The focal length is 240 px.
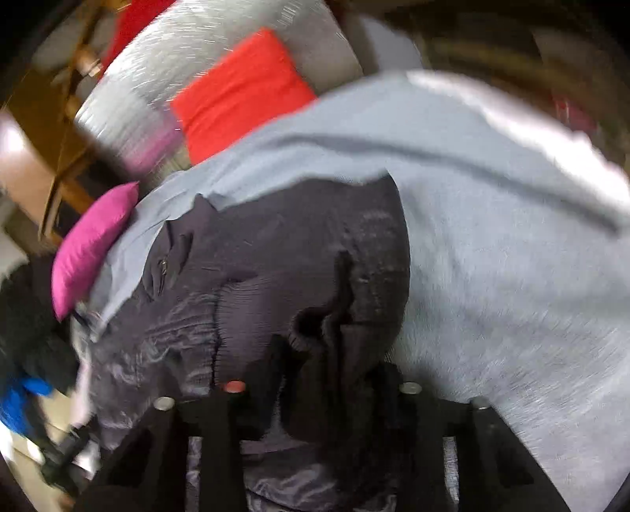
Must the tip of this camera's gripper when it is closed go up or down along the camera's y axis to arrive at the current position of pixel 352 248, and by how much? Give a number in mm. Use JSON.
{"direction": "up", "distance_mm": 52}

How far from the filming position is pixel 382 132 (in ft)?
0.69

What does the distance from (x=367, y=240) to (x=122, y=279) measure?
0.59m

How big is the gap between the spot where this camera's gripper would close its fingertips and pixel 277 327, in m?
0.03

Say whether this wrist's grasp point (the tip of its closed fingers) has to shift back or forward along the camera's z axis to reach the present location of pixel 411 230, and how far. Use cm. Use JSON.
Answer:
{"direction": "forward", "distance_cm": 2.6}

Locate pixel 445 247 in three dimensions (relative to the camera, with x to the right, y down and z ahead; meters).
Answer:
(0.080, -0.019, 0.138)

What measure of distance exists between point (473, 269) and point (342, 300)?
8.2 centimetres

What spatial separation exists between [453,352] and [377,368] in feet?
0.15

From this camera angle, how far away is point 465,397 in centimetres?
9.4

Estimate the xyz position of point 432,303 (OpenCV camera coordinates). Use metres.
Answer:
(0.065, 0.015, 0.128)

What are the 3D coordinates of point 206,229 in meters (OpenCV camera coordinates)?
(-0.131, -0.055, 0.256)

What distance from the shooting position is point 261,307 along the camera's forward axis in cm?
14.5

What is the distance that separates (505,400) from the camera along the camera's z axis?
81 mm

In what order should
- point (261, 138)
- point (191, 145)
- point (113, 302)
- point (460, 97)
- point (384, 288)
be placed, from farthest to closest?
point (191, 145)
point (113, 302)
point (261, 138)
point (460, 97)
point (384, 288)

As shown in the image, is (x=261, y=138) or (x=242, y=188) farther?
(x=261, y=138)

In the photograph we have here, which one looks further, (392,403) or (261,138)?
(261,138)

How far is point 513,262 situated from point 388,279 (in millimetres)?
83

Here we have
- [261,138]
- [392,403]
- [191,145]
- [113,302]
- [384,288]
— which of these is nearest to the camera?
[392,403]

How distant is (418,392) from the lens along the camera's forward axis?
76 mm

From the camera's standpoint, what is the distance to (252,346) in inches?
5.41

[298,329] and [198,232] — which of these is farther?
[198,232]

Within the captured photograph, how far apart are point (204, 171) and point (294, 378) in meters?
0.49

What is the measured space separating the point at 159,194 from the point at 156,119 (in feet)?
1.41

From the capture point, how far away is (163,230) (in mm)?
332

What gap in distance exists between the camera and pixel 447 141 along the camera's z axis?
167 mm

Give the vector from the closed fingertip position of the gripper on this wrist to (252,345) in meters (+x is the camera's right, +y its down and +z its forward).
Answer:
(-0.041, 0.005, 0.008)

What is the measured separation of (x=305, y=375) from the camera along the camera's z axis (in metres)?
0.10
